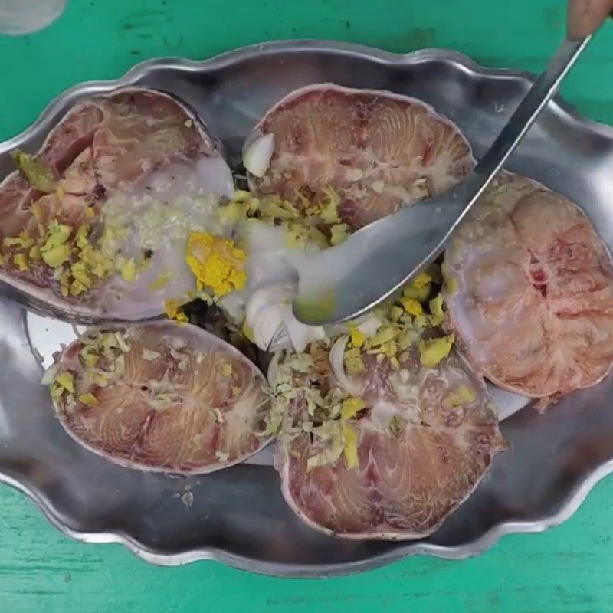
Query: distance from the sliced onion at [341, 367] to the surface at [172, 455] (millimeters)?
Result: 74 millimeters
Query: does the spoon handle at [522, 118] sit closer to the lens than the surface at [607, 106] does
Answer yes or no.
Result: Yes
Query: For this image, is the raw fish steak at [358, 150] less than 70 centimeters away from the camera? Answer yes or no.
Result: Yes
